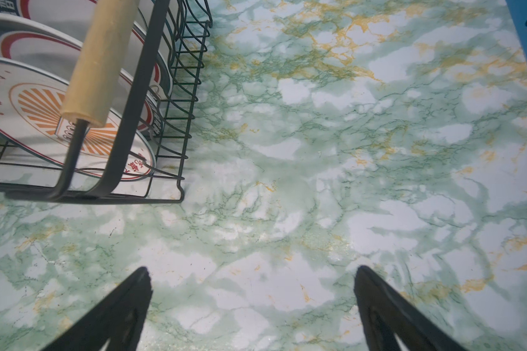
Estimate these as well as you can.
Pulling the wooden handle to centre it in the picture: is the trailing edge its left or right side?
left
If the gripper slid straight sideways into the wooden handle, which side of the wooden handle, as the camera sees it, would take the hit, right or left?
right
